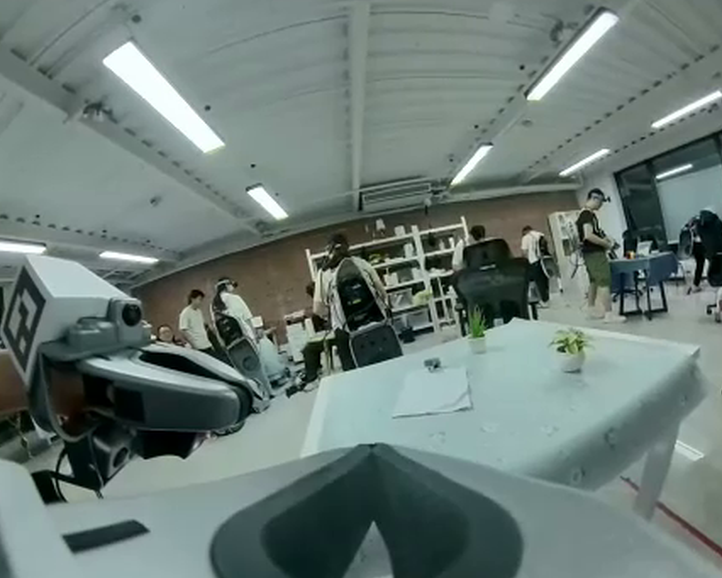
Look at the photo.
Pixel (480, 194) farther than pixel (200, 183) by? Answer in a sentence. The depth gap between pixel (200, 183) and the farther pixel (480, 194) is 1.99 m.
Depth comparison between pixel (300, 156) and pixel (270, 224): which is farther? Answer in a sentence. From the camera's viewpoint, the farther of pixel (300, 156) and pixel (270, 224) is pixel (270, 224).
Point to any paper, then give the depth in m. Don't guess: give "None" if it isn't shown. (434, 390), 0.50 m
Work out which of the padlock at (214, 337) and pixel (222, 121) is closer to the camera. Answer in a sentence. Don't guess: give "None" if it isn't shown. None
